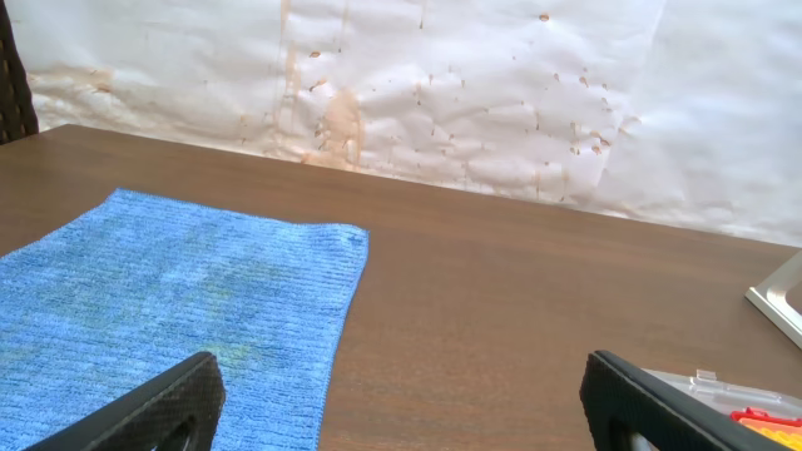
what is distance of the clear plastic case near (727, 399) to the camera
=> 33 cm.
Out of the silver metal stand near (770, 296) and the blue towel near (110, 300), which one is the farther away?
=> The silver metal stand.
